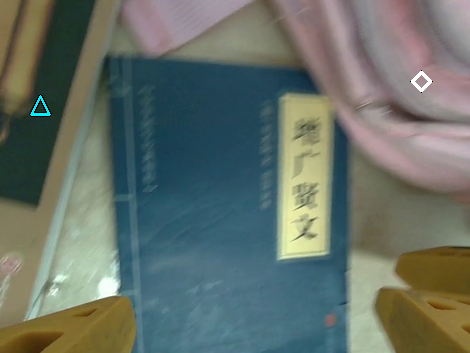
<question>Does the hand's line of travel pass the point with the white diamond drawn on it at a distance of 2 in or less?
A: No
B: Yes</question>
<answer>A</answer>
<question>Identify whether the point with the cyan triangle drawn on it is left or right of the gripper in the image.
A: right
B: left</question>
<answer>B</answer>
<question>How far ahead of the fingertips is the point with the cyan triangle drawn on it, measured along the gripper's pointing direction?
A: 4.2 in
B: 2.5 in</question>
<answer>B</answer>
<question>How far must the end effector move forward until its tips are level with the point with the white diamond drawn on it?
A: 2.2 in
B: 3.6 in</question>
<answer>B</answer>
